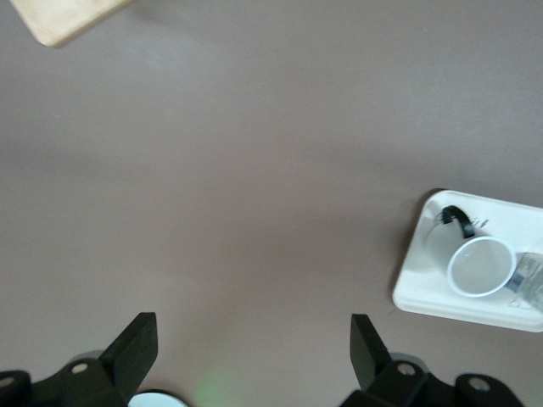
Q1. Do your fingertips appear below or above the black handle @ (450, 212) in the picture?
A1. below

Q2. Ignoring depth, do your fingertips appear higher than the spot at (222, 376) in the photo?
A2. yes

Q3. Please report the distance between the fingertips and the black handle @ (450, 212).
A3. around 0.415m

